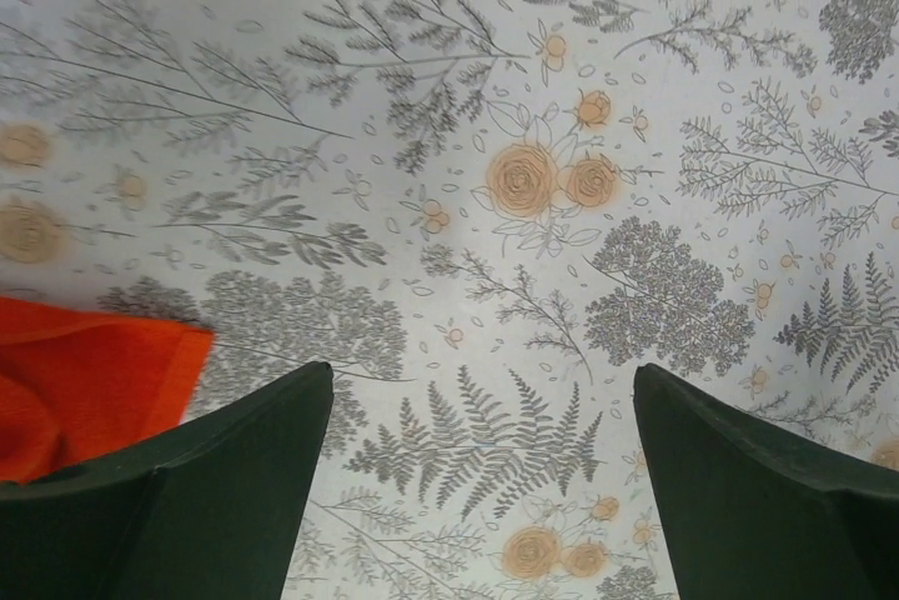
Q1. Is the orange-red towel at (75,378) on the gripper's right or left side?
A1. Left.

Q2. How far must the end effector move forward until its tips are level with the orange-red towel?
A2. 5.2 cm.

